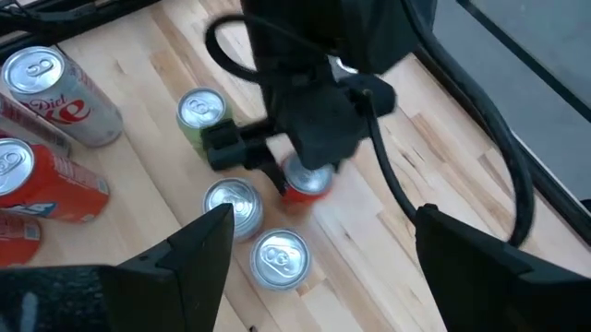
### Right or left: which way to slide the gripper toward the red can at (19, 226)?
Left.

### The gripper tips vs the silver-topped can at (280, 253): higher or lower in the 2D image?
Higher.

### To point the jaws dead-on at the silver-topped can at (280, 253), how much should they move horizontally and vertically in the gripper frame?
Left 3.1 cm / down 13.0 cm.

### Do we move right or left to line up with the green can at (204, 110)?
Left.

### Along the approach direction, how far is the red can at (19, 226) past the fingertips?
18.3 cm.

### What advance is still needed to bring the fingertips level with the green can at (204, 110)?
24.8 cm.

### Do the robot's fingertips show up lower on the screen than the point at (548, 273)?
No.

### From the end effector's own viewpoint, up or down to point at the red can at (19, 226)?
Down.

